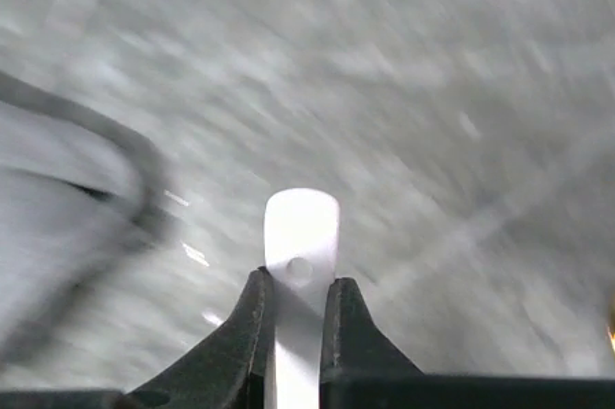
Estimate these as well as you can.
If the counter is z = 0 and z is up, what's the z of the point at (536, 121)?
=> 0.0 in
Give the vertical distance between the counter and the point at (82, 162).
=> 0.7 in
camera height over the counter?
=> 9.2 in
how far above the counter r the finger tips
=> 3.6 in
